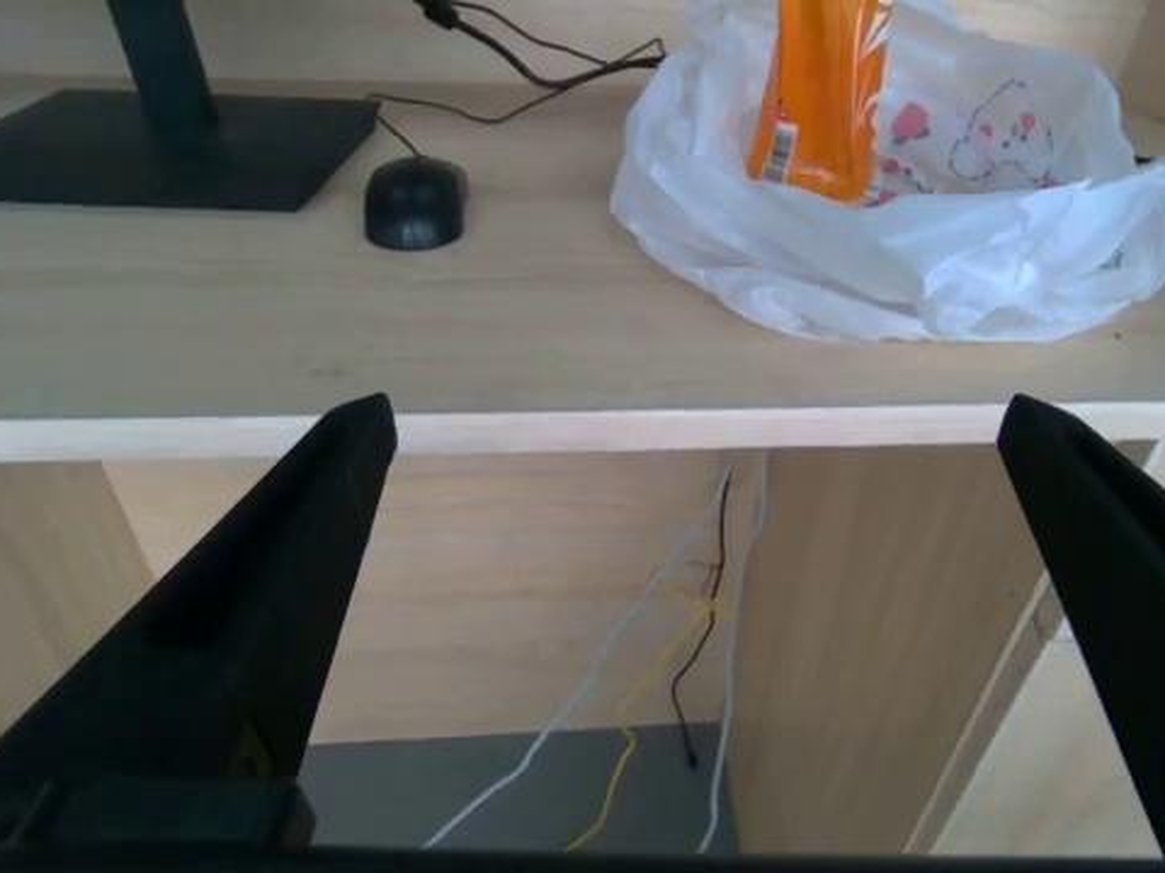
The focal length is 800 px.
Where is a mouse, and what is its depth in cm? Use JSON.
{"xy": [416, 192], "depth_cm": 41.0}
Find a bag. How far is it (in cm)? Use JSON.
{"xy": [1015, 238], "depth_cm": 25.9}
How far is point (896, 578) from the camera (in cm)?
57.8
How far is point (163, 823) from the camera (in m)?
0.062
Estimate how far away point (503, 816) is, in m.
1.095
